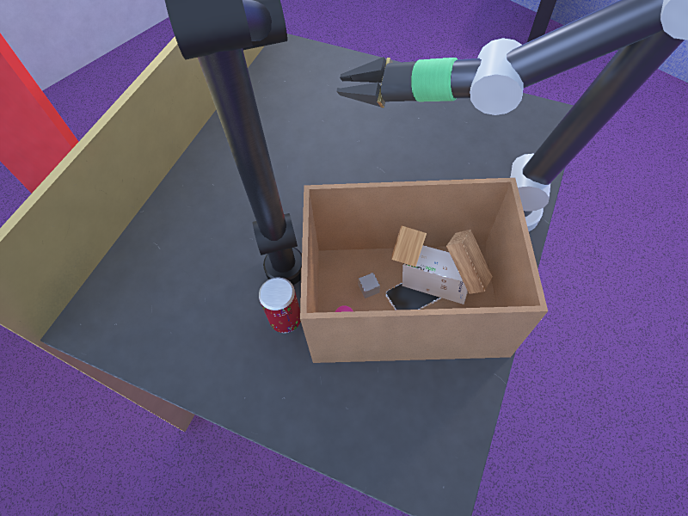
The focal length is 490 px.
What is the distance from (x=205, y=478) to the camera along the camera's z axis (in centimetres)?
172.1

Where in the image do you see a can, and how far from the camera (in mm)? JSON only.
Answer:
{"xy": [280, 304], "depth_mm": 874}

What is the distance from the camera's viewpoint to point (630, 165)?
2.343m

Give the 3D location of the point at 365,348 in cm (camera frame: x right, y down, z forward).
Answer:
(3.8, 16.3, 87.9)

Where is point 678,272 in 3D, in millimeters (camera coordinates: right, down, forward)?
(1411, 60, 2054)

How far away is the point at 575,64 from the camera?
0.710m

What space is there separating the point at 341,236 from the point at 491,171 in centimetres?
41.6

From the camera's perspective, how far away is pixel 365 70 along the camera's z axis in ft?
2.890

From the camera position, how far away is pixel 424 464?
0.847 m

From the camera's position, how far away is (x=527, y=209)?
100.4cm

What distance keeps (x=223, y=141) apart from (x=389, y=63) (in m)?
0.542

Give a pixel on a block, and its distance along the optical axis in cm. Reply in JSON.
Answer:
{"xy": [408, 246], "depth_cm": 91.4}

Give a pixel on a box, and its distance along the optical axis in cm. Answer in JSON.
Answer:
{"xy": [435, 275], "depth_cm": 93.1}

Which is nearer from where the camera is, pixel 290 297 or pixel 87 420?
pixel 290 297

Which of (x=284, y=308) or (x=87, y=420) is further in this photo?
(x=87, y=420)

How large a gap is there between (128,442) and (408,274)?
4.574 ft

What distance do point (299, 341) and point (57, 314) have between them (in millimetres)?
510

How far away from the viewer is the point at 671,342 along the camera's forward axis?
1904 millimetres

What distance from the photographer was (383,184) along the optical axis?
877 mm

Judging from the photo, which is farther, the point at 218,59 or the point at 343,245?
the point at 343,245
